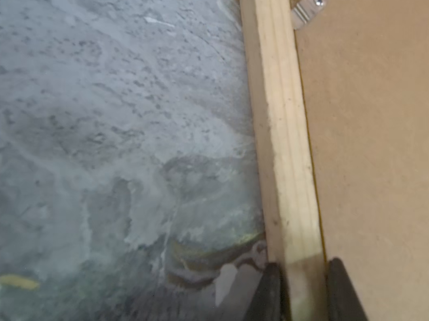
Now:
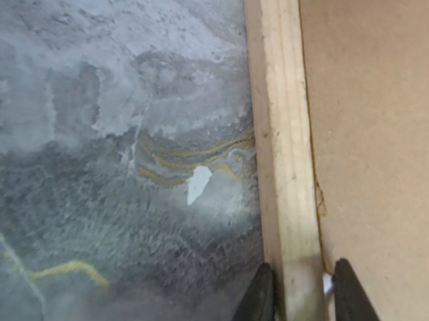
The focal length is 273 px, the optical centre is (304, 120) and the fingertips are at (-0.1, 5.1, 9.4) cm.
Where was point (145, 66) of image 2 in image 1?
[172, 172]
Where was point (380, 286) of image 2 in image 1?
out of view
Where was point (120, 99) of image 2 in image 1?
[150, 208]
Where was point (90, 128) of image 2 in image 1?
[122, 241]
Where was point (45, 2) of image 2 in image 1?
[81, 125]
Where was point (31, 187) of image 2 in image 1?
[68, 311]
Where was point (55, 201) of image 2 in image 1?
out of view
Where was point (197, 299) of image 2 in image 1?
out of view
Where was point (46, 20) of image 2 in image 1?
[82, 142]
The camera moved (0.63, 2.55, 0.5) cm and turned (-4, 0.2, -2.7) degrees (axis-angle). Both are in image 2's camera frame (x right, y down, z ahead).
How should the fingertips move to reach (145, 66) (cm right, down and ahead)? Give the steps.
Same point in image 1: (172, 172)
Lens distortion: small, but non-square pixels can throw off triangulation
Depth ≈ 9.3 cm
Right of the camera = (x − centre x) × depth ÷ focal length = (145 − 304) × 9.3 ÷ 273 = -5.4 cm
Down from the camera = (y − centre y) × depth ÷ focal length = (66 − 120) × 9.3 ÷ 273 = -1.8 cm
From the fingertips = (right, down, depth) − fingertips = (-5.4, -1.8, 9.3) − (-0.1, 5.1, 9.4) = (-5.3, -6.9, -0.1) cm
Between the fingers? no
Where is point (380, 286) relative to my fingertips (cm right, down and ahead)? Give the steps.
Same point in image 1: out of view, so can't triangulate
Depth ≈ 11.3 cm
Right of the camera ≈ 3.2 cm
Down from the camera ≈ 6.4 cm
From the fingertips = (right, down, depth) − fingertips = (3.2, 6.4, 11.3) − (-0.1, 5.1, 9.4) = (3.3, 1.3, 1.9) cm
Between the fingers? no
